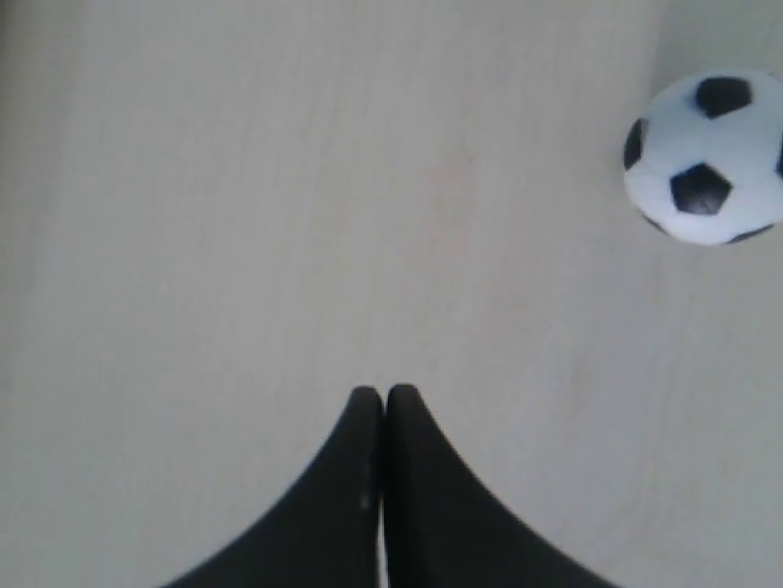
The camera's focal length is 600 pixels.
How do I reposition the tool tip sideways and up or down so it's aimed at the ball at pixel (705, 158) (inches)? Just the number. Use signs: + is left and down. -2.3, -2.0
